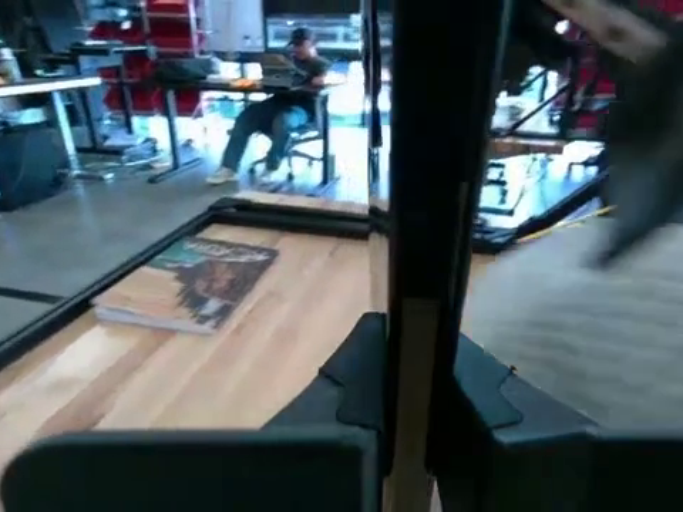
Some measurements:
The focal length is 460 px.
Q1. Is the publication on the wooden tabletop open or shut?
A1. The publication is shut.

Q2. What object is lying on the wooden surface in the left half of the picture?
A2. A magazine or paperback book

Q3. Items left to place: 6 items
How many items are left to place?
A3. 6 items

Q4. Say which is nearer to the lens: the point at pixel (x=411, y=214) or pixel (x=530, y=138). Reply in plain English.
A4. The point at pixel (x=411, y=214) is nearer the lens.

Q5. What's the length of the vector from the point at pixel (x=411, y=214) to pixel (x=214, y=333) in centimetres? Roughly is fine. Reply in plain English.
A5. It comes to 50 cm.

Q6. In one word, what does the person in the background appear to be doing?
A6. Working

